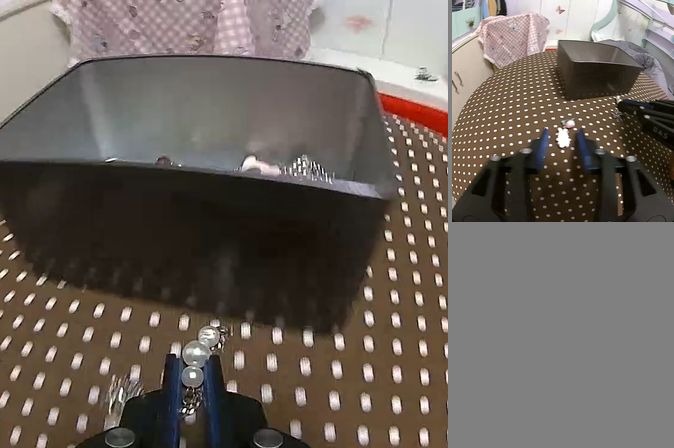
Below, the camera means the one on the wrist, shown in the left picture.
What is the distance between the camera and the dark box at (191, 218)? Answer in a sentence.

The dark box at (191, 218) is at a depth of 10.7 cm.

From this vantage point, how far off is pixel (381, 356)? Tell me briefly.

The picture puts pixel (381, 356) at a depth of 12.7 cm.

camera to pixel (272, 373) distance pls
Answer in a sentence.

In this image, the depth of pixel (272, 373) is roughly 12.5 cm.

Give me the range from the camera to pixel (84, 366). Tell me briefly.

The depth of pixel (84, 366) is 12.7 cm.

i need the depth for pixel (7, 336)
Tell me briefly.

The camera sees pixel (7, 336) at a depth of 13.6 cm.

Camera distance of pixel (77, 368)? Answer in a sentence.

From where the picture was taken, pixel (77, 368) is about 12.6 cm away.

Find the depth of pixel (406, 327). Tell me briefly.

The picture puts pixel (406, 327) at a depth of 13.6 cm.

